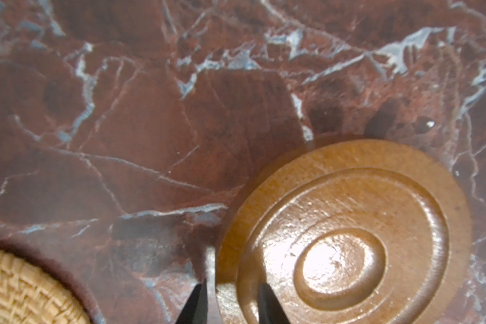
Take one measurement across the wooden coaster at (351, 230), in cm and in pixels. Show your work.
Real size ~ 10.9 cm
Edge pixels: (218, 250), (469, 257)
Size in the image = sqrt((469 - 218)**2 + (257 - 250)**2) = 251 px
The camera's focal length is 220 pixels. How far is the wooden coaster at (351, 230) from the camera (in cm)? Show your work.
Distance from the camera = focal length * real size / size in the image = 220 * 10.9 / 251 = 9.6 cm
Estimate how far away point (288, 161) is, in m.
0.08
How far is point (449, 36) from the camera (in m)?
0.08
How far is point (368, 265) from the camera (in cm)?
9.7
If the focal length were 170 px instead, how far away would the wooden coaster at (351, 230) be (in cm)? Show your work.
Distance from the camera = focal length * real size / size in the image = 170 * 10.9 / 251 = 7.4 cm
